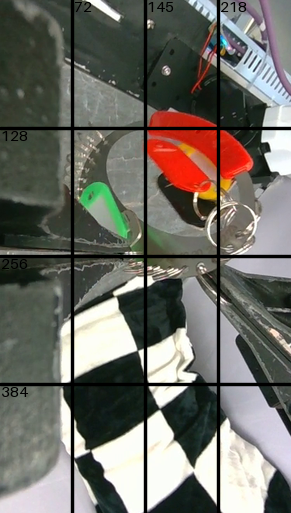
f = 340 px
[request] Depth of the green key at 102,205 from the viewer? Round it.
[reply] 16 cm
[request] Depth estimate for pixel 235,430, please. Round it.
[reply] 72 cm
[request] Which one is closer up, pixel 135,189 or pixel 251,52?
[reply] Pixel 135,189
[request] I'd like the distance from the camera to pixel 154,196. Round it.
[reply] 17 cm
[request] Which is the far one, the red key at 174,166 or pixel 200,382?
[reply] Pixel 200,382
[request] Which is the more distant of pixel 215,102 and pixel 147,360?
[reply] Pixel 147,360
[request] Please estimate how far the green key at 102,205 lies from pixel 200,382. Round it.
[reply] 61 cm
